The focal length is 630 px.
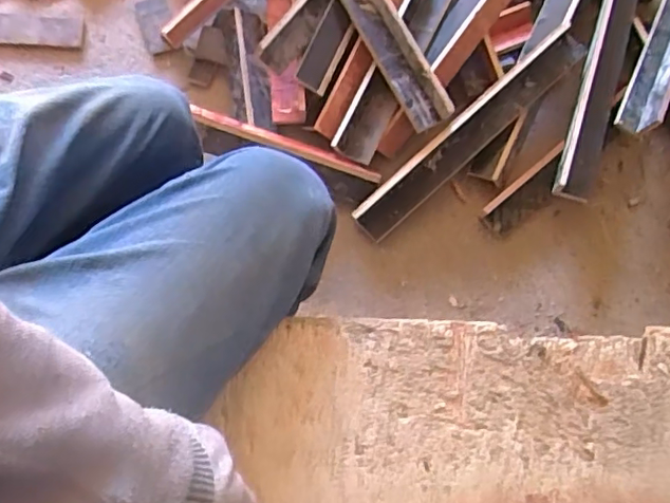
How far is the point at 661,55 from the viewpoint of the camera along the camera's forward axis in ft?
3.629

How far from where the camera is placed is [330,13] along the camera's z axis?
3.648 ft

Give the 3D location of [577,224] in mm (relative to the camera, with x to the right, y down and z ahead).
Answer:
(438, -49, 1131)

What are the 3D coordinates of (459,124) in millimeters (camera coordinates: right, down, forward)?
(215, -221, 1085)

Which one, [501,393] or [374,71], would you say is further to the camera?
[374,71]

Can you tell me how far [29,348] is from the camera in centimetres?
27.8

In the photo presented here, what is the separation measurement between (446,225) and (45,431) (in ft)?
3.091

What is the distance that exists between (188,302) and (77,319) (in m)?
0.067

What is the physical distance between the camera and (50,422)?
270 millimetres

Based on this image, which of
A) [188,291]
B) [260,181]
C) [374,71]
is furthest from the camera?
[374,71]

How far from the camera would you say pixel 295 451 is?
1.472ft

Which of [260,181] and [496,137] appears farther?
[496,137]

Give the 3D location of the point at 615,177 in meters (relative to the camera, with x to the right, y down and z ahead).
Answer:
(0.518, -0.137, 1.155)

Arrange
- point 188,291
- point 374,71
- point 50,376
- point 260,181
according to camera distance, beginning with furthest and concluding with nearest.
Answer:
1. point 374,71
2. point 260,181
3. point 188,291
4. point 50,376

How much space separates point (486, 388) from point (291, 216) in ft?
0.623

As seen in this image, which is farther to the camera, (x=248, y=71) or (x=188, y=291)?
(x=248, y=71)

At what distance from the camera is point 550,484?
1.445 ft

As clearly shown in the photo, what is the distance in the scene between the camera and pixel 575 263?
112.9 centimetres

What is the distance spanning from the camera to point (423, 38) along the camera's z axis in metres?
1.138

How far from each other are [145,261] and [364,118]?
2.533 ft

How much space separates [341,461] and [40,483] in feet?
0.741

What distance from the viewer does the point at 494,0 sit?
1.074 m

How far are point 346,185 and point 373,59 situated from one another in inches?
8.85
